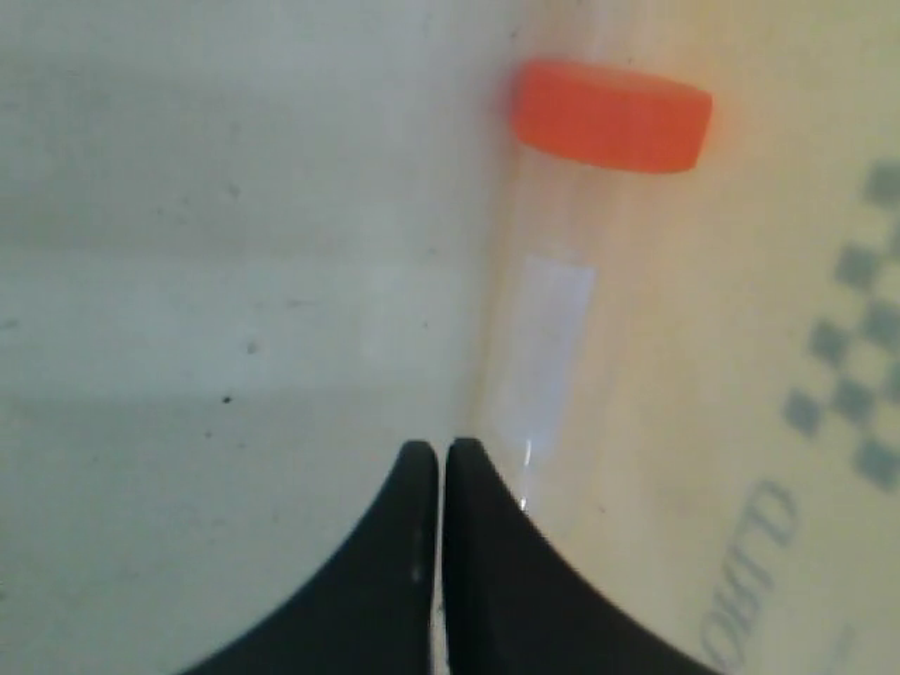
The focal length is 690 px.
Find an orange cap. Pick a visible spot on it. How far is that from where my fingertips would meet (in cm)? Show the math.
Where the fingertips would meet: at (444, 492), depth: about 12.0 cm
Orange cap: at (598, 116), depth: about 11.9 cm
Forward = object depth - fingertip depth = 11.9 - 12.0 = -0.1 cm
Right of the fingertips: about 2.6 cm
Down from the fingertips: about -6.5 cm
Straight-line distance = sqrt(forward^2 + right^2 + down^2) = sqrt((-0.1)^2 + 2.6^2 + (-6.5)^2) = 7.0 cm
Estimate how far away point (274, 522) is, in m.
0.156
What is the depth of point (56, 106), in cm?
11.0
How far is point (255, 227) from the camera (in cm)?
12.8
